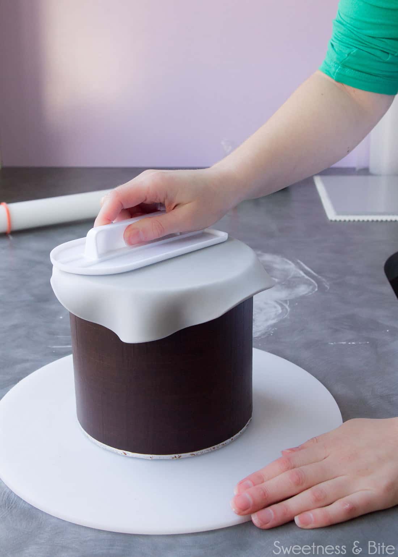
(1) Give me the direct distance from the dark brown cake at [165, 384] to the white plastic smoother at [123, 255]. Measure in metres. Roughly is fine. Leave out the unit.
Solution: 0.11
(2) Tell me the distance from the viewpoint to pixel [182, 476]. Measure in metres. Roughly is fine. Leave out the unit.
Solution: 0.75
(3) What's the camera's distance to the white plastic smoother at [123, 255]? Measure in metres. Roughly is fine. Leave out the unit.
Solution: 0.76
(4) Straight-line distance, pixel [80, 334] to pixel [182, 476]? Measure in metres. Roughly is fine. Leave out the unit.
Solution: 0.14
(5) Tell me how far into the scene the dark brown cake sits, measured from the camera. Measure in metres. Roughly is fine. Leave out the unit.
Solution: 0.74
